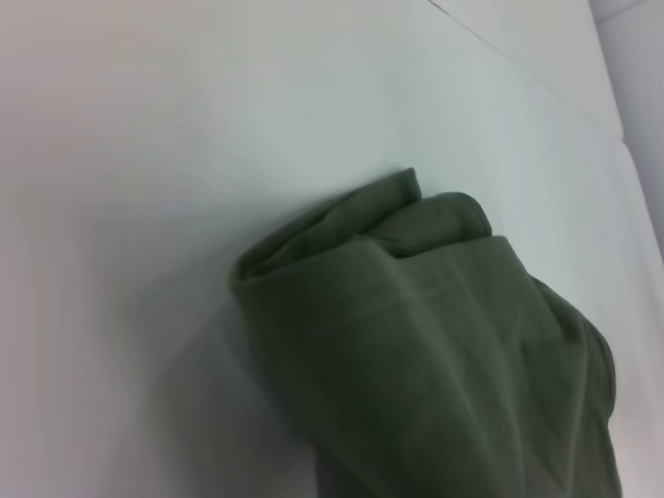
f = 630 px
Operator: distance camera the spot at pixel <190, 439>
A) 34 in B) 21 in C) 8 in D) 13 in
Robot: C
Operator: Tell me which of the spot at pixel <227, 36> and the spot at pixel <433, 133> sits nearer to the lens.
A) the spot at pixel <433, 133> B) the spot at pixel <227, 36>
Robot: B
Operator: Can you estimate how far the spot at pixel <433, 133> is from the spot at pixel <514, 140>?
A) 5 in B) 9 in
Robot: A
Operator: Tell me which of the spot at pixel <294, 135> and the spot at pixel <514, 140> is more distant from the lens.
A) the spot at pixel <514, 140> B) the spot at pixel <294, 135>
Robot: A
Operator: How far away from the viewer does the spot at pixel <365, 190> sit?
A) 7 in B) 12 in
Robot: B
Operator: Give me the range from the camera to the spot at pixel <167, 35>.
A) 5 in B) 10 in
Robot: B
